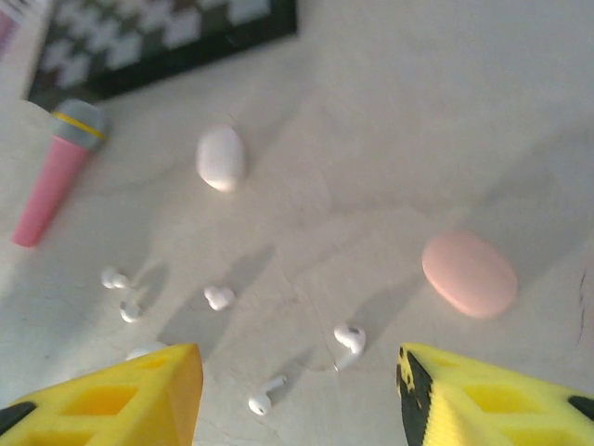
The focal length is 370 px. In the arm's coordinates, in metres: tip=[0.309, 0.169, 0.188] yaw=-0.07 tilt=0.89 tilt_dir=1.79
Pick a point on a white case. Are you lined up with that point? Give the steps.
White case: pixel (221, 156)
Going straight down, the gripper lands at: (385, 367)
Error right in the image ≈ -0.125 m
Error up in the image ≈ 0.178 m
Image right, in the arm's axes = (cos(yaw), sin(yaw)) = (cos(-0.07), sin(-0.07)) = (0.998, -0.070)
Image up, in the arm's axes = (-sin(yaw), cos(yaw)) = (0.070, 0.998)
Move = error right · image right + error up · image up = -0.125 · (0.998, -0.070) + 0.178 · (0.070, 0.998) = (-0.112, 0.186) m
Goal = tip + move = (0.309, 0.169) + (-0.112, 0.186) = (0.197, 0.355) m
Distance to move = √((-0.112)² + 0.186²) = 0.217 m
Lined up (within 0.02 m)? 0.217 ≥ 0.02, so no
